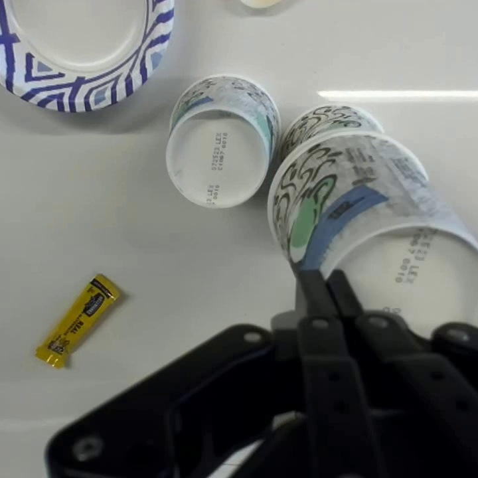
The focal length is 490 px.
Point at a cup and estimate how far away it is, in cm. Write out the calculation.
Pixel: (225, 117)
Edges: (170, 124), (270, 157)
Size in pixels = sqrt((270 - 170)^2 + (157 - 124)^2) = 105 px
Actual size: about 6.2 cm
Distance from the camera = focal length * actual size / size in pixels = 490 * 6.2 / 105 = 28.9 cm
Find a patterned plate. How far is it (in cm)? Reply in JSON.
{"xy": [60, 90], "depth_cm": 35.3}
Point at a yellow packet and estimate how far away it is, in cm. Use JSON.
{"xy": [101, 293], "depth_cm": 43.7}
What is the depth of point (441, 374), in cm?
9.8
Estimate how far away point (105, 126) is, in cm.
39.1
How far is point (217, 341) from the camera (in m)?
0.12
